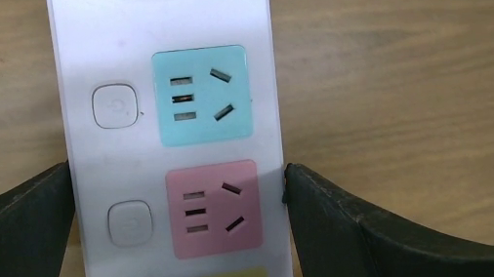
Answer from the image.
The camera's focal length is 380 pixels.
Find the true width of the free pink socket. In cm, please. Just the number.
3.1

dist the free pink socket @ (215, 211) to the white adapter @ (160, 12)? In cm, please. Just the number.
7.0

